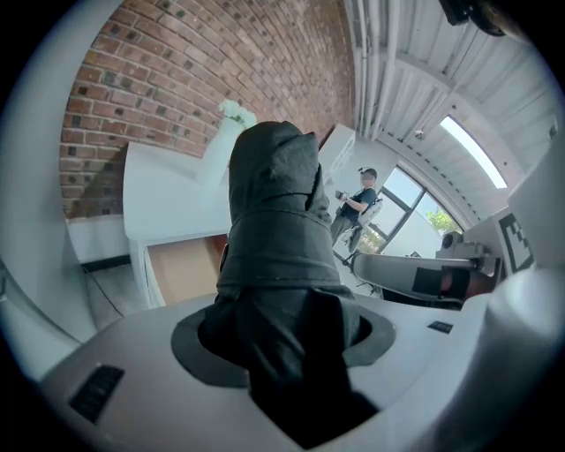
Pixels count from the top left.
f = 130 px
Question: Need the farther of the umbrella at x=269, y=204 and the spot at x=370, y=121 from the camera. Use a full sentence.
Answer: Of the umbrella at x=269, y=204 and the spot at x=370, y=121, the one farther from the camera is the spot at x=370, y=121.

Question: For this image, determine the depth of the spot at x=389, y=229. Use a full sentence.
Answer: The depth of the spot at x=389, y=229 is 2651 mm.

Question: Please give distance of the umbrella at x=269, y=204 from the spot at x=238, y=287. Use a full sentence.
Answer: A string stretched from the umbrella at x=269, y=204 to the spot at x=238, y=287 would measure 63 mm.

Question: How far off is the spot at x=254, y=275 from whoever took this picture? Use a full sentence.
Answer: The distance from the camera to the spot at x=254, y=275 is 83 mm.

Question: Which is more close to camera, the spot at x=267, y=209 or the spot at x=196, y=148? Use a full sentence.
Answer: Comparing how far the spot at x=267, y=209 and the spot at x=196, y=148 are from the camera, the nearer is the spot at x=267, y=209.

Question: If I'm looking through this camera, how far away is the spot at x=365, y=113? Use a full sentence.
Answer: The estimated depth of the spot at x=365, y=113 from the camera is 1646 mm.

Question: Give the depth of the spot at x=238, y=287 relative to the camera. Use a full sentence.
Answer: The camera is separated from the spot at x=238, y=287 by 81 mm.

